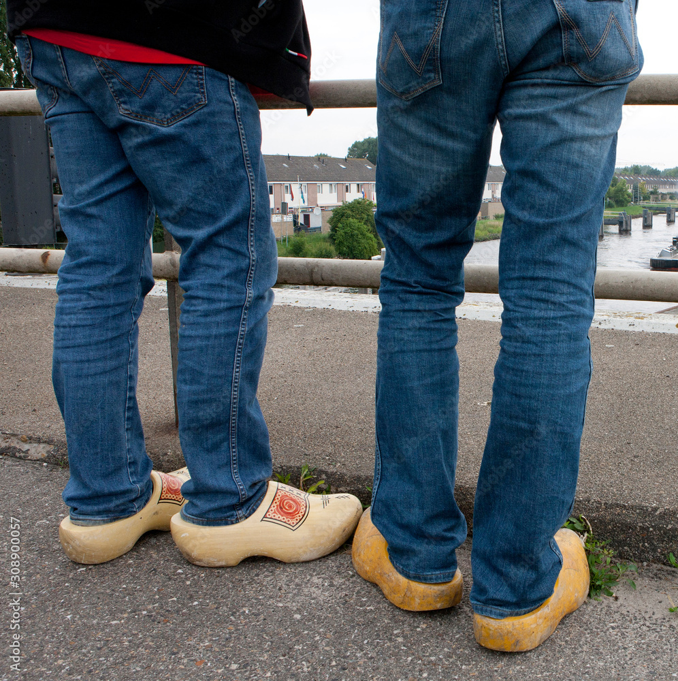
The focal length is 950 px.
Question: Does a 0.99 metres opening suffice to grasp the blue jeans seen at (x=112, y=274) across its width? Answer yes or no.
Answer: yes

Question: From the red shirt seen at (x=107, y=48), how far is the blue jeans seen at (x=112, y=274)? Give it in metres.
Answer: approx 0.45 metres

